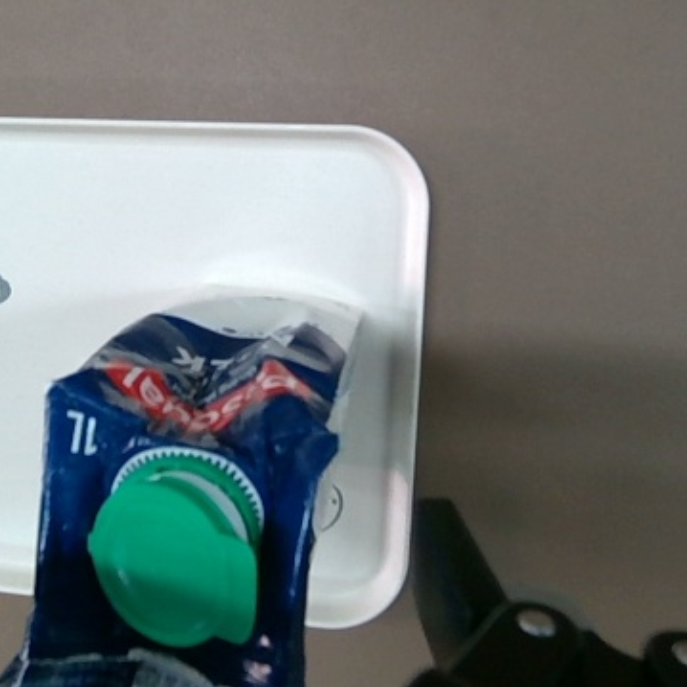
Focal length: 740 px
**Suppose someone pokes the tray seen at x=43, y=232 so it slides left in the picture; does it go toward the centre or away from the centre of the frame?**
away from the centre

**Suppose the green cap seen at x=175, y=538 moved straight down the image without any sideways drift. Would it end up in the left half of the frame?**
yes

